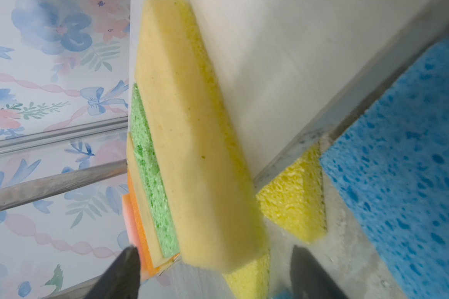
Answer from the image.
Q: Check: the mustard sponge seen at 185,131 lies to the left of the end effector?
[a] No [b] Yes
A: b
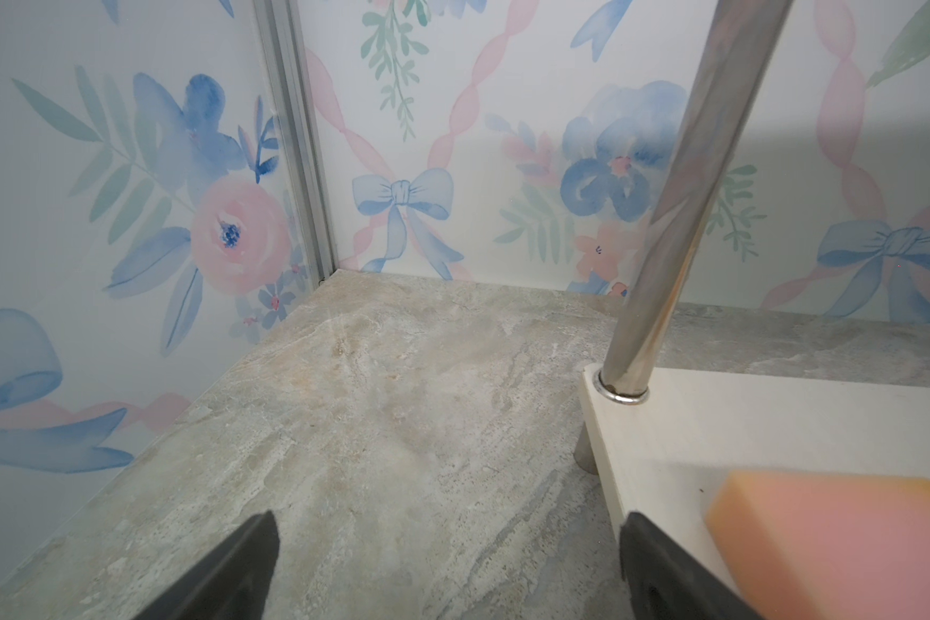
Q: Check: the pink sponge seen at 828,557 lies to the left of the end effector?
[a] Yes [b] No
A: b
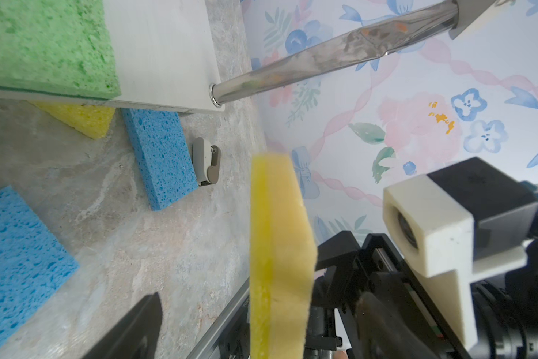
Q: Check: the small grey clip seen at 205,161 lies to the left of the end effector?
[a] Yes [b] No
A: a
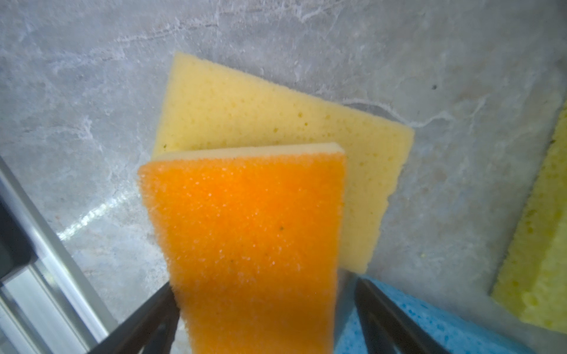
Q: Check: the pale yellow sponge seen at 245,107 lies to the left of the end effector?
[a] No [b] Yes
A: b
